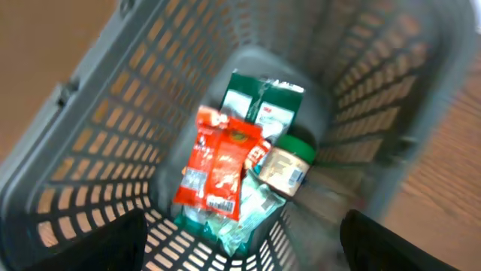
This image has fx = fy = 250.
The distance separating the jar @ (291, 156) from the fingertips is 29.5 cm.
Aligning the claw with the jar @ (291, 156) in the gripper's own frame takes 7.6 cm right and 12.5 cm down.
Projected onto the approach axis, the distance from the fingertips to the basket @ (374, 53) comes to 23.1 cm.
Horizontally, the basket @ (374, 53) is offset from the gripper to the right.
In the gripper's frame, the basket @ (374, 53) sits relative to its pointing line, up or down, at 3.3 cm up.
